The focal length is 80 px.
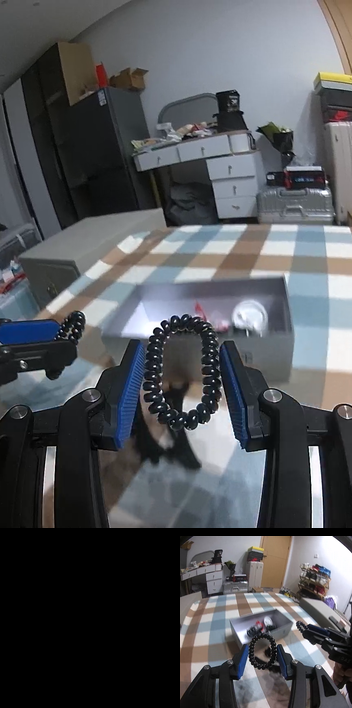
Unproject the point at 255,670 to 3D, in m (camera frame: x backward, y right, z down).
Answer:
(-0.182, -0.028, 0.124)

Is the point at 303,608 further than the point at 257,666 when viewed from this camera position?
Yes

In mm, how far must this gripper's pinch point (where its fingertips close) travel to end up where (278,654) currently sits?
37

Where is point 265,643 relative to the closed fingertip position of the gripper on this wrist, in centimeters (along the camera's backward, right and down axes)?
(-10.1, 0.5, 2.1)

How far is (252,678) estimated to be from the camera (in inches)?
6.38

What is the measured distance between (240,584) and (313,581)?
1334 millimetres

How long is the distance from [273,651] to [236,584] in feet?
4.762

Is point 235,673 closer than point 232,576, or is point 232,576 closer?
point 235,673

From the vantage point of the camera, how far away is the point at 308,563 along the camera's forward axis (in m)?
1.199

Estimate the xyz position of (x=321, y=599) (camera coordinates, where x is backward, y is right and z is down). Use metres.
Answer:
(-1.209, 1.029, -0.434)

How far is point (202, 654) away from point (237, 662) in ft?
0.658

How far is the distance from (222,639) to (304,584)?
5.803 feet

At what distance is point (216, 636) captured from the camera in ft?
0.785

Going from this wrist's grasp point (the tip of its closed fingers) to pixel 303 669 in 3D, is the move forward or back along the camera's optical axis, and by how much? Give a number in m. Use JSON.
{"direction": "back", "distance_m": 0.066}

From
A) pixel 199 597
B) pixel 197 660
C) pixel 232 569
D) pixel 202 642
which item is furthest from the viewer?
pixel 232 569

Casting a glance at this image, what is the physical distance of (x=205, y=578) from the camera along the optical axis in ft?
4.304

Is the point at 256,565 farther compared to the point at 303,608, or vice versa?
the point at 256,565

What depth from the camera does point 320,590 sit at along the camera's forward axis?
1156 mm

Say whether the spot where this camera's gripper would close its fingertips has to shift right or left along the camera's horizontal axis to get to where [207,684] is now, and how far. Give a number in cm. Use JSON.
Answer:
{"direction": "left", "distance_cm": 4.1}

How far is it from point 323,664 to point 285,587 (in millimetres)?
2575

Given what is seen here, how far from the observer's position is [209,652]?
18.9 centimetres

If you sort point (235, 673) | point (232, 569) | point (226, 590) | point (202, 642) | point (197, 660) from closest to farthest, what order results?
point (235, 673), point (197, 660), point (202, 642), point (226, 590), point (232, 569)

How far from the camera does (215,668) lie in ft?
0.204

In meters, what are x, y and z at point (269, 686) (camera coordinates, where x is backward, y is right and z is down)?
(-0.151, 0.009, 0.156)

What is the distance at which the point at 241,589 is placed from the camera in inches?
53.60

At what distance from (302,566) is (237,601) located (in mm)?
1675

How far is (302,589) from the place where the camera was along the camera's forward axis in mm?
1657
